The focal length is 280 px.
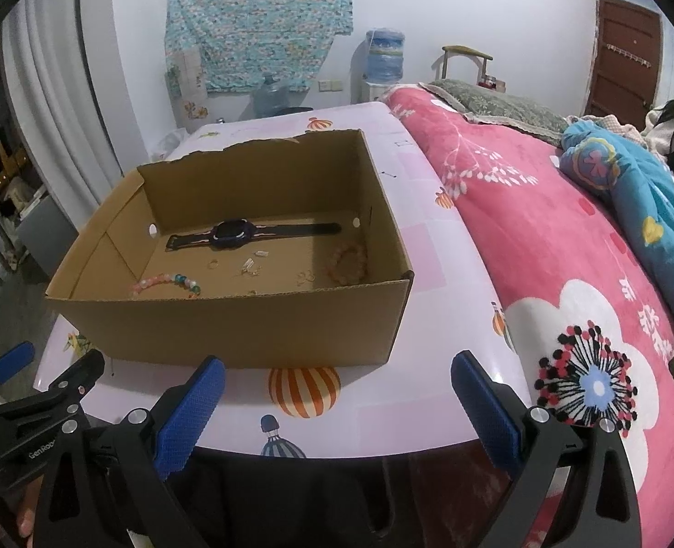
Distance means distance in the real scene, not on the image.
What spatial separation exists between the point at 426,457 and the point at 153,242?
40.2 cm

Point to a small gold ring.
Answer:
[212, 263]

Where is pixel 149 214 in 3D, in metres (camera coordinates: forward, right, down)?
(0.323, -0.262, -0.084)

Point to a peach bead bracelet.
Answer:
[347, 262]

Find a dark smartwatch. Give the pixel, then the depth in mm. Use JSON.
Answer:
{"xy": [233, 235], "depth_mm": 314}

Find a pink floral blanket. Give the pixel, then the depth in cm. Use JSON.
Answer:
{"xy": [545, 233], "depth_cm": 25.7}

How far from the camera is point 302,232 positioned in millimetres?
326

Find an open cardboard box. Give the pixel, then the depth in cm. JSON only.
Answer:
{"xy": [229, 329], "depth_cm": 16.3}

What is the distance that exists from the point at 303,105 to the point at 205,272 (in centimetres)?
193.9

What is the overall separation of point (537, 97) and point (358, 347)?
2672mm

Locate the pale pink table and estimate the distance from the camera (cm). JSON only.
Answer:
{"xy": [385, 417], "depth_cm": 18.8}

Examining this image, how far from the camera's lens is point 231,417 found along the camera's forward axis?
0.192m

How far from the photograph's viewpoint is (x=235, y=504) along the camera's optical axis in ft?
0.469

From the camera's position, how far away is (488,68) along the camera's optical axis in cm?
146.3

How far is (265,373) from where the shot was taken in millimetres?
215

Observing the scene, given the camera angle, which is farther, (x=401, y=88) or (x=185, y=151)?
(x=401, y=88)

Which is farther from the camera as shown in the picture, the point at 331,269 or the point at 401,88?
the point at 401,88

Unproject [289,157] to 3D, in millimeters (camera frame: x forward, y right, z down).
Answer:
(294, -53, -132)

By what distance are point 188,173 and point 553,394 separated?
0.447 meters

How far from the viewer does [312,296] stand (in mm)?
138

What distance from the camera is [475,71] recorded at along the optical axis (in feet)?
4.942

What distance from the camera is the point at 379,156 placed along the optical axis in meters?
0.444

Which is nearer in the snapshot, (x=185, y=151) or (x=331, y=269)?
(x=331, y=269)
